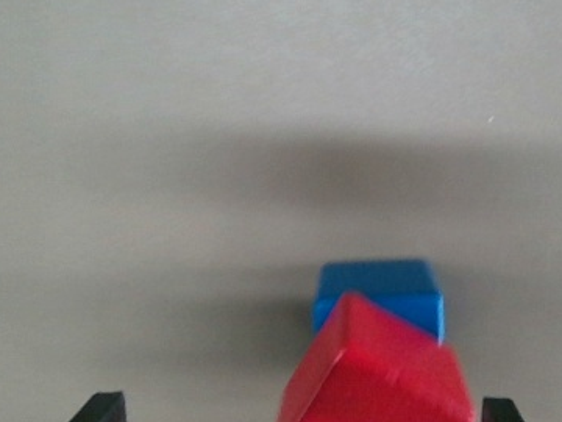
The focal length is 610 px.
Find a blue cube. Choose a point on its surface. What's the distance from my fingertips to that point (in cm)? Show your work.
Where the fingertips would meet: at (309, 410), depth ≈ 16.4 cm
Blue cube: at (380, 289), depth ≈ 24.0 cm
Ahead = object depth - fingertip depth = 24.0 - 16.4 = 7.6 cm
Right of the fingertips ≈ 2.3 cm
Down from the fingertips ≈ -2.0 cm
Total distance = sqrt(ahead^2 + right^2 + down^2) = sqrt(7.6^2 + 2.3^2 + (-2.0)^2) = 8.2 cm
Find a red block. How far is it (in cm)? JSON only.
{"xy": [375, 413], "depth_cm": 18.0}
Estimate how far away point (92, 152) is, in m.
0.268
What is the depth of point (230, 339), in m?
0.284
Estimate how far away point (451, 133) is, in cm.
26.4
